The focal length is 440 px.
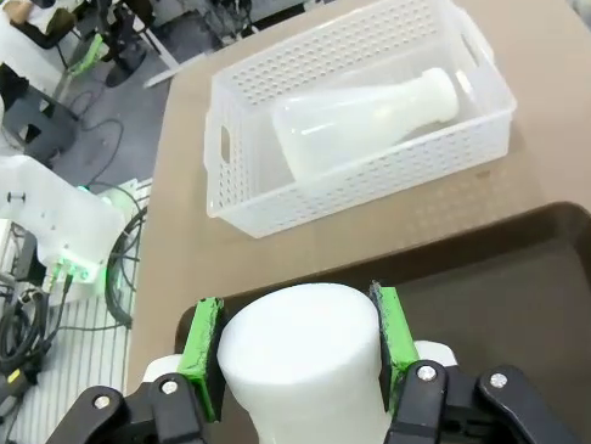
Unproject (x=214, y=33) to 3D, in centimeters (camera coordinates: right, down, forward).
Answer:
(-41.7, -97.4, 211.6)

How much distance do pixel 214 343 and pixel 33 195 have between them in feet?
2.02

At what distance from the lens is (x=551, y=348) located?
10.96 inches

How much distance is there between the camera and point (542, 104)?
0.37 meters

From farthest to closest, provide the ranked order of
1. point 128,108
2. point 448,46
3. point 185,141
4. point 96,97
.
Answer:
point 96,97 → point 128,108 → point 185,141 → point 448,46

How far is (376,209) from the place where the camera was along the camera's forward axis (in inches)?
16.05

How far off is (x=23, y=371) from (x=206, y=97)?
0.61 m

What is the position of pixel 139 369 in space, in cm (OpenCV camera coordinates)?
(-17.0, 16.1, 44.3)

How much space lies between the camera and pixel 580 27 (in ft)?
1.27

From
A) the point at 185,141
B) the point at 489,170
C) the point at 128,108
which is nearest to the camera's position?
the point at 489,170

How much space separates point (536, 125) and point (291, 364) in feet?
1.18

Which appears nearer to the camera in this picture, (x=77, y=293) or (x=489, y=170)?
(x=489, y=170)

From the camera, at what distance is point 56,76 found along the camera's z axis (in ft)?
10.25

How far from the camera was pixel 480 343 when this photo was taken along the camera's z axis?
305 mm

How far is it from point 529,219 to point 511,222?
0.050 ft

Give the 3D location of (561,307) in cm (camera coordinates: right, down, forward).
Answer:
(20.1, 6.5, 28.8)

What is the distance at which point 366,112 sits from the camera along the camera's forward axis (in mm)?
378

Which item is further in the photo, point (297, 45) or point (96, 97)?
point (96, 97)

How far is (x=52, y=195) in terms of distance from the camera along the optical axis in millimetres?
643

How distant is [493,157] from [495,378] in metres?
0.32

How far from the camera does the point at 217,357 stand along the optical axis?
0.424 feet

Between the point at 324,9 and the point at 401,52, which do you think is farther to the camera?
the point at 324,9

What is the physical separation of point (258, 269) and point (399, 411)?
350 mm
